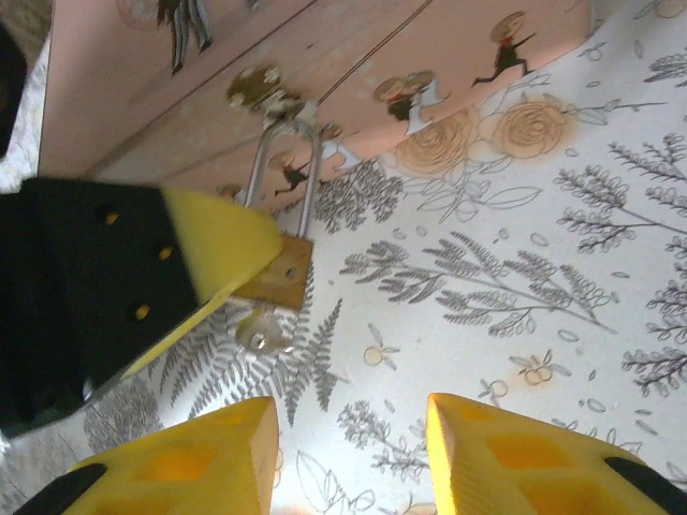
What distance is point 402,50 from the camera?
6.01 inches

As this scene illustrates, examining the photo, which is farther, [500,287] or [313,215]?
[313,215]

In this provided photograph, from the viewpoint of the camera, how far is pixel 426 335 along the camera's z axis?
0.171 metres

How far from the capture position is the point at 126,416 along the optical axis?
245 mm

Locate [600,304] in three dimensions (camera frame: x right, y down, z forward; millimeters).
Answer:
(88, 16, 144)

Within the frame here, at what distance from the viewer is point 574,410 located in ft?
0.456

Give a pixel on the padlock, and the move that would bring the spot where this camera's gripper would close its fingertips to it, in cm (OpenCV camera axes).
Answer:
(281,271), offset (-2.3, -3.1, 5.1)

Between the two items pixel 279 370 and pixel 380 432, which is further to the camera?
pixel 279 370

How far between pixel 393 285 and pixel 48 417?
0.127 meters

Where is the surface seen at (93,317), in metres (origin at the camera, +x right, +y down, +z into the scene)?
(-0.064, 0.015, 0.105)

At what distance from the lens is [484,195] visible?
0.175 metres

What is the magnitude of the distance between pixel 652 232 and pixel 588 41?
0.085 m

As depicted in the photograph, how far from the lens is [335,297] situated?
19.7 cm

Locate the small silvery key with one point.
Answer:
(259, 329)

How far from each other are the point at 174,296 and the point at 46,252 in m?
0.033

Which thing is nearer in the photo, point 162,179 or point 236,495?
point 236,495

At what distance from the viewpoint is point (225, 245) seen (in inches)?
4.88

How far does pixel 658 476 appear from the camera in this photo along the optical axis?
0.193 ft

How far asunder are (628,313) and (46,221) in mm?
176
